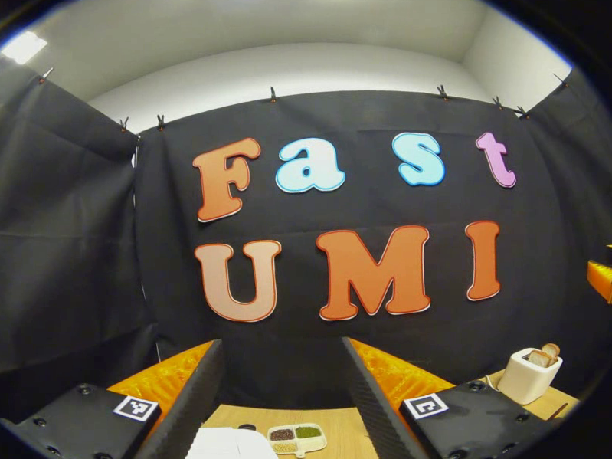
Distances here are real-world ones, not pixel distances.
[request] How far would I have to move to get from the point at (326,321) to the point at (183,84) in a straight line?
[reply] Measured point to point, the point at (326,321) and the point at (183,84) are 182.5 centimeters apart.
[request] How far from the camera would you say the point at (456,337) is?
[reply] The distance from the camera to the point at (456,337) is 66.6 centimeters.
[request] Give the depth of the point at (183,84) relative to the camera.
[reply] The range from the camera to the point at (183,84) is 126.9 centimeters.
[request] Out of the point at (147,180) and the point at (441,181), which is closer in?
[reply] Measured from the camera, the closer of the point at (147,180) and the point at (441,181) is the point at (441,181).
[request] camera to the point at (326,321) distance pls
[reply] The camera sees the point at (326,321) at a depth of 72.2 centimeters.
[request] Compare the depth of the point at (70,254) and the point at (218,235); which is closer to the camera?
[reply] Checking the point at (70,254) against the point at (218,235), the one with less depth is the point at (70,254).
